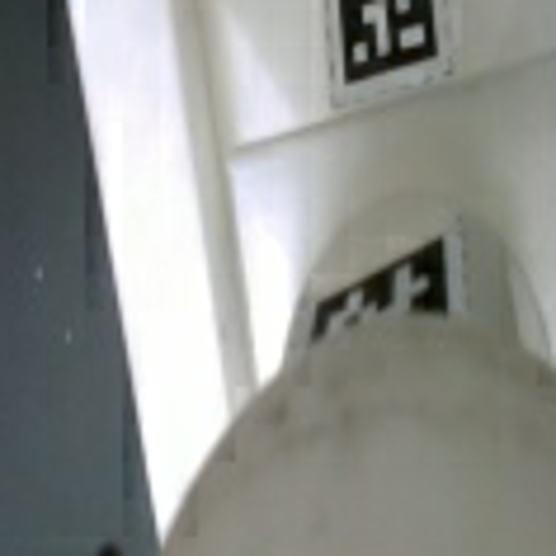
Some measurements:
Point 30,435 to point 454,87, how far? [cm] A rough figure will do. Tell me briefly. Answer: Looks like 14 cm.
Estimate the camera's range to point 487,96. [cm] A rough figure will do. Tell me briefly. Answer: Roughly 12 cm from the viewpoint.
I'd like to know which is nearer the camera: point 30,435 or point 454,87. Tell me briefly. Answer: Point 454,87 is closest.
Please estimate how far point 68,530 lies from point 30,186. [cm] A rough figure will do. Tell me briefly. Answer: Around 6 cm.
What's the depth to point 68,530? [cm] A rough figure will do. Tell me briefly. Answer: Estimated at 22 cm.
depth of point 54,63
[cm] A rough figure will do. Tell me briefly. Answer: Its depth is about 19 cm.
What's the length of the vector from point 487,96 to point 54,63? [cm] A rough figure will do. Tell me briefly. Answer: Around 12 cm, point to point.
